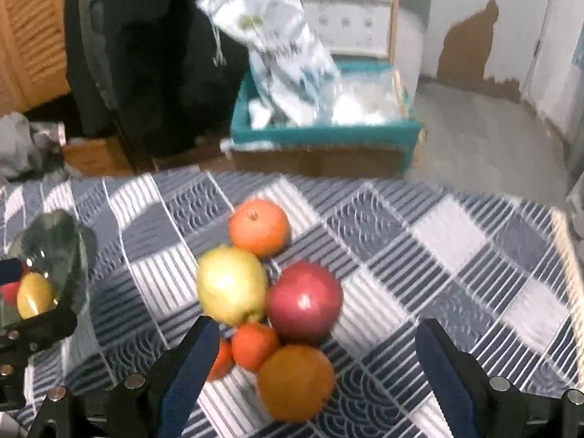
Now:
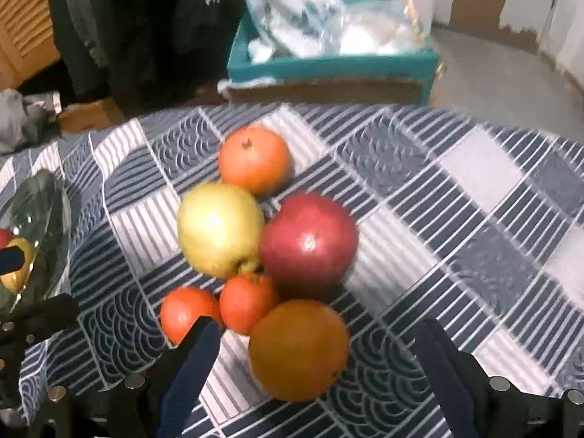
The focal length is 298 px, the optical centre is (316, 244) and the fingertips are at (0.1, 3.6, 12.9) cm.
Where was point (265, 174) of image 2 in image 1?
[269, 242]
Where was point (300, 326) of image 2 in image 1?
[297, 362]
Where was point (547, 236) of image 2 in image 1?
[505, 290]
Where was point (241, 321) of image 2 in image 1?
[249, 360]
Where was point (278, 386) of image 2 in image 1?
[280, 408]
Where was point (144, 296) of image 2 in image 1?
[162, 336]
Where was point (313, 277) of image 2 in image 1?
[307, 327]
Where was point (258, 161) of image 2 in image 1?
[263, 231]
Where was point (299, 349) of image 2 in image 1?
[297, 381]
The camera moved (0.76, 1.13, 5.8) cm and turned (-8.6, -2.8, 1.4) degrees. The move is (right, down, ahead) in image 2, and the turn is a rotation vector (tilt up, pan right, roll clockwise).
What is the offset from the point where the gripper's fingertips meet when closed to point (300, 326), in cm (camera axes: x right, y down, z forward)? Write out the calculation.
Match in image 1: (297, 362)
Lens distortion: small
Without the rotation = (297, 362) rotated by (8.6, 2.8, -1.4) degrees = (314, 313)
Shift in x = 314 − 300 = 14 px
Pixels from centre = 314 − 316 = -2 px
Depth = (focal length × move right − pixels from centre × move ahead) / shift = (298 × 0.76 − (-2) × 5.8) / 14 = (226.48 − (-11.6)) / 14 = 238.08 / 14 = 17.0 cm
Right of the camera = (x − centre x) × depth / focal length = (300 − 316) × 17.0 / 298 = -0.9 cm
Down from the camera = (y − centre y) × depth / focal length = (326 − 244) × 17.0 / 298 = 4.7 cm
Offset = (right, down, depth) − fingertips = (-0.9, 4.7, 17.0) − (0.1, 3.6, 12.9) = (-1.0, 1.1, 4.1) cm
If I closed now, would that point be between the fingertips? no
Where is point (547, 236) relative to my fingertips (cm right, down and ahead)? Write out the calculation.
Match in image 1: (505, 290)
Lens distortion: too large to triangulate
Depth ≈ 22.6 cm
Right of the camera ≈ 22.5 cm
Down from the camera ≈ -0.8 cm
Offset = (right, down, depth) − fingertips = (22.5, -0.8, 22.6) − (0.1, 3.6, 12.9) = (22.4, -4.4, 9.7) cm
If I closed now, would that point be between the fingertips? no
